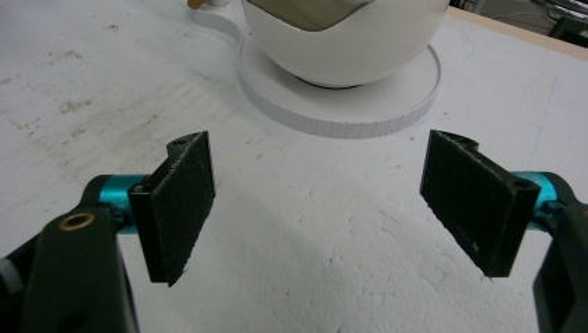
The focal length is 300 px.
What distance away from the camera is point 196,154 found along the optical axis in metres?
0.097

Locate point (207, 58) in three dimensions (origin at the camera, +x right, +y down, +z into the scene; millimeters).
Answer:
(-76, -94, 263)

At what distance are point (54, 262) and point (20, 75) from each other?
275mm

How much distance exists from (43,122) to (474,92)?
0.329 metres

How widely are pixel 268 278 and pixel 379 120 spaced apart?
12.5cm

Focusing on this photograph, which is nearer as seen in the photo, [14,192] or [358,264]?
[358,264]

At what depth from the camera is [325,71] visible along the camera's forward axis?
0.188 meters

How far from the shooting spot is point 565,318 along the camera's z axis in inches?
2.41

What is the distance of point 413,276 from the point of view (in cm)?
15.3

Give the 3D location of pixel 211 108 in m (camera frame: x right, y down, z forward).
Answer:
(-0.061, -0.043, 0.225)

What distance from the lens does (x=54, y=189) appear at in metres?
0.178

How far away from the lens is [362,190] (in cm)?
18.4

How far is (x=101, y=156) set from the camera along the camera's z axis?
19.4cm

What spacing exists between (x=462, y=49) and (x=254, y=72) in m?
0.203

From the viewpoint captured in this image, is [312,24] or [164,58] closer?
[312,24]

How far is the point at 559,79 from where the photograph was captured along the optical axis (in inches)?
10.27

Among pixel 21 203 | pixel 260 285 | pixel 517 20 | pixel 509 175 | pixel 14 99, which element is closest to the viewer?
pixel 509 175

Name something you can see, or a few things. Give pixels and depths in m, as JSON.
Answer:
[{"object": "bowl", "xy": [346, 42], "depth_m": 0.164}]
